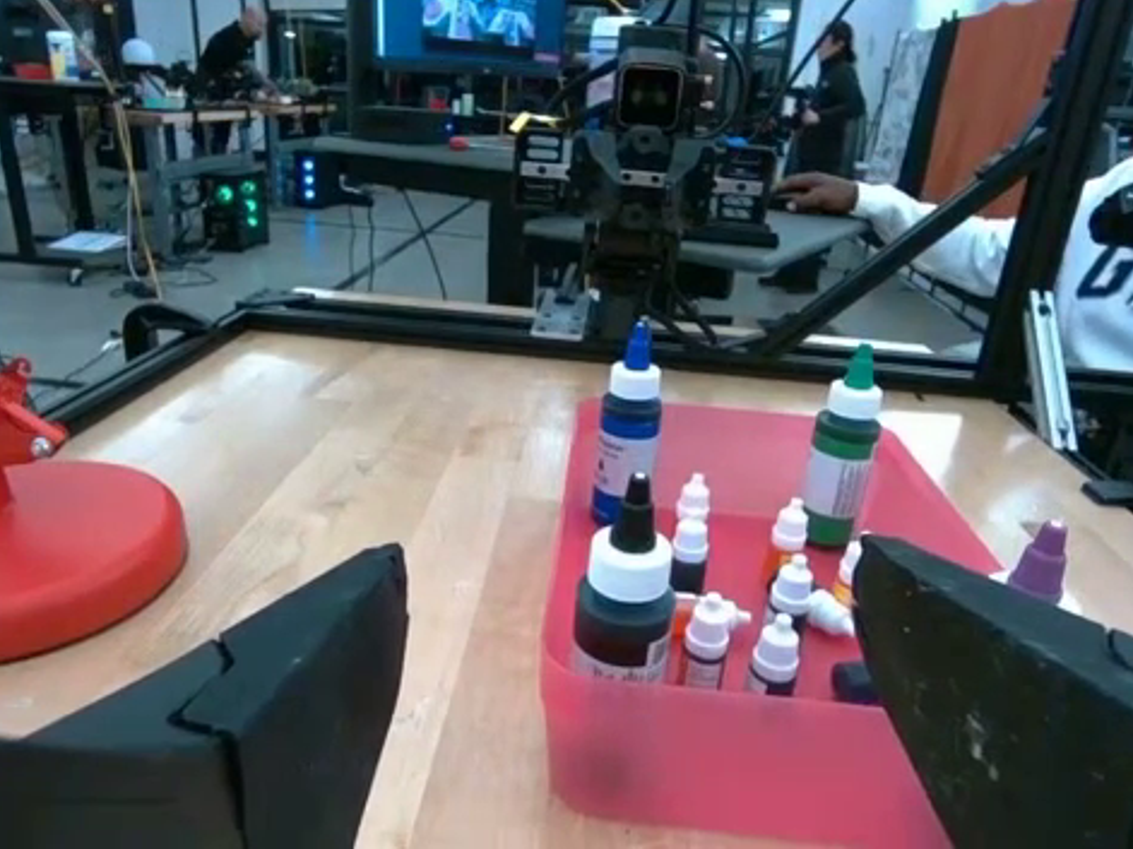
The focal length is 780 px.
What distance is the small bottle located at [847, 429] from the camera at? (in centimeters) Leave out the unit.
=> 42
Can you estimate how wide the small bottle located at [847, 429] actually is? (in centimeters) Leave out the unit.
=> 3
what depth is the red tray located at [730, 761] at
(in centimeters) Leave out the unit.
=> 26
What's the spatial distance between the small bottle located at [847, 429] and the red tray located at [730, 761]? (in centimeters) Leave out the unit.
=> 22
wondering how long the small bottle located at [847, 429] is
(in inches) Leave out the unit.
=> 5
